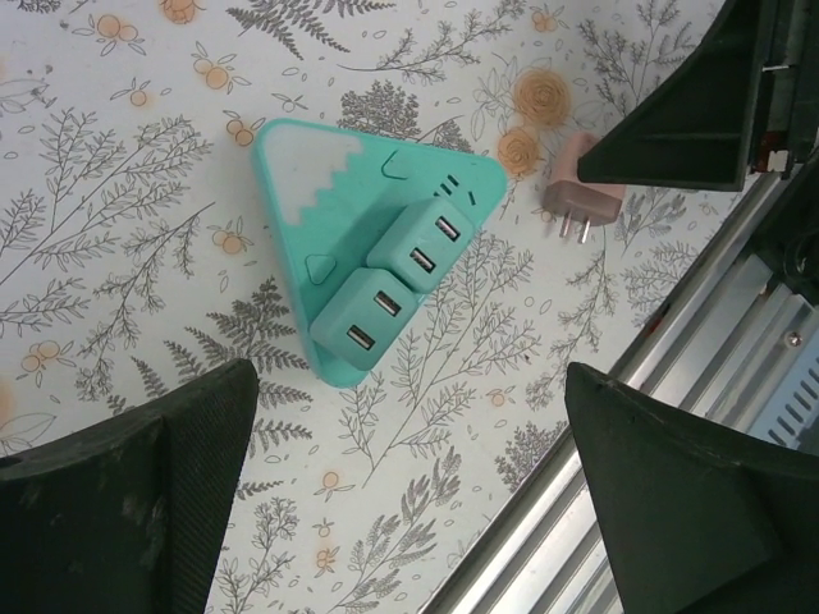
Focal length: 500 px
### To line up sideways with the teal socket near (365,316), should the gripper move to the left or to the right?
left

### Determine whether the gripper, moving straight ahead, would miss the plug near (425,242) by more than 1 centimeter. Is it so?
yes

